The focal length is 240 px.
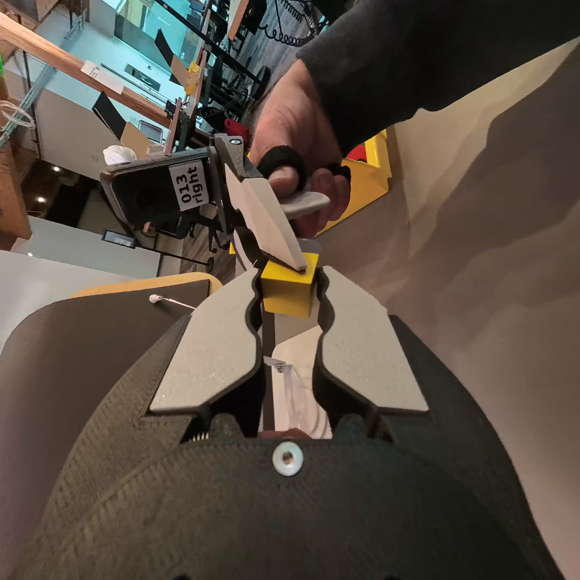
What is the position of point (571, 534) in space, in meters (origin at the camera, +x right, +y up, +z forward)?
(0.176, -0.153, 0.153)

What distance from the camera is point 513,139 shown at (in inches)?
8.75

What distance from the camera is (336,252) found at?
377 millimetres

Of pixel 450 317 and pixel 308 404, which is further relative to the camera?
pixel 308 404

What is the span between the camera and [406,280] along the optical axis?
0.276 meters

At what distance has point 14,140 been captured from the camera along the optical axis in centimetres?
483.7

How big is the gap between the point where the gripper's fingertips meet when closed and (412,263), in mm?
192

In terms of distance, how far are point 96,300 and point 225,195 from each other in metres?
0.251

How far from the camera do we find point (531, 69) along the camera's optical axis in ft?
0.728

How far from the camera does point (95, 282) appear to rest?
156.43 inches

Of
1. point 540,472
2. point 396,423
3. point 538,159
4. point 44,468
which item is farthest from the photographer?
point 44,468

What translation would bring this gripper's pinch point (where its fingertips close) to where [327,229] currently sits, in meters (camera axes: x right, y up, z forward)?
(0.063, 0.090, 0.263)

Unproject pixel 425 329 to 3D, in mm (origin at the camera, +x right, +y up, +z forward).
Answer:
(139, -40, 249)

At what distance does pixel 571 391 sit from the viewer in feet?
0.539

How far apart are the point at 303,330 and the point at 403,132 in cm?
31.4

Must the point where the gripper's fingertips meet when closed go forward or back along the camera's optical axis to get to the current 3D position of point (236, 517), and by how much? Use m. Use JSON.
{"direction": "back", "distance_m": 0.101}

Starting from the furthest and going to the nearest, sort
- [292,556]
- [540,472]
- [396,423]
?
[540,472]
[396,423]
[292,556]

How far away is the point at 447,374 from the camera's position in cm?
7.0

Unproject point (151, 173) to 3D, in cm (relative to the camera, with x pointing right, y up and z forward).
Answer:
(-10.7, 9.0, 18.8)

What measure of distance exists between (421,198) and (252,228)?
23.6 centimetres

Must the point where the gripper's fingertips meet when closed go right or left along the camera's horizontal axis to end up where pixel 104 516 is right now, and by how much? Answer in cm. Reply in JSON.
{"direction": "left", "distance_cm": 3.2}

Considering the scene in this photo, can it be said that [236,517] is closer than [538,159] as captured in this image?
Yes

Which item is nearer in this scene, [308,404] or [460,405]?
[460,405]

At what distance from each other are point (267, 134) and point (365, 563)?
203 millimetres

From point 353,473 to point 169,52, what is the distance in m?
3.918

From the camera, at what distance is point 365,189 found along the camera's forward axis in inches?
12.31
